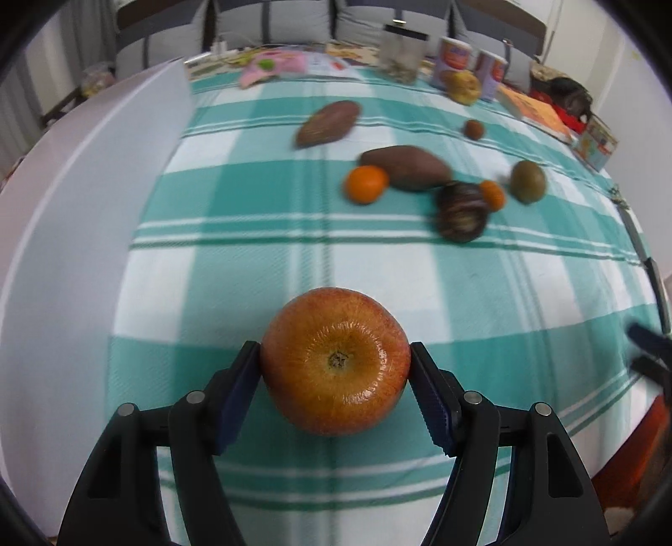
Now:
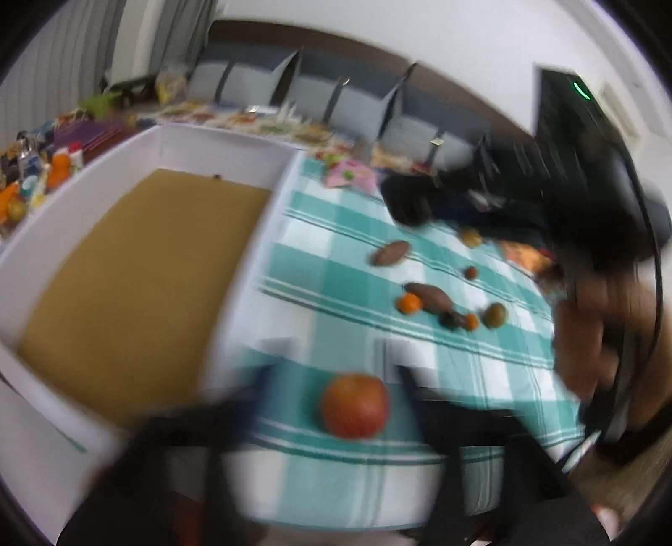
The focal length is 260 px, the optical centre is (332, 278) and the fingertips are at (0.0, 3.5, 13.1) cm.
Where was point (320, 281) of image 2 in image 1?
[209, 198]
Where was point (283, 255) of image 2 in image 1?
[163, 187]
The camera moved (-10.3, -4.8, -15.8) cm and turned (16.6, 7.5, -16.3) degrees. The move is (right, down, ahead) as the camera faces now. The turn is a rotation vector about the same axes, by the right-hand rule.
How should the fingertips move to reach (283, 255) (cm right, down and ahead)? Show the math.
In image 1: (163, 187)
Lens distortion: too large to triangulate
Depth ≈ 37.3 cm
Right of the camera ≈ -7.2 cm
Down from the camera ≈ -3.2 cm
Offset = (right, down, depth) - fingertips = (-7.2, -3.2, 37.3) - (0.0, 3.5, 13.1) = (-7.2, -6.7, 24.2) cm
Between the fingers? no
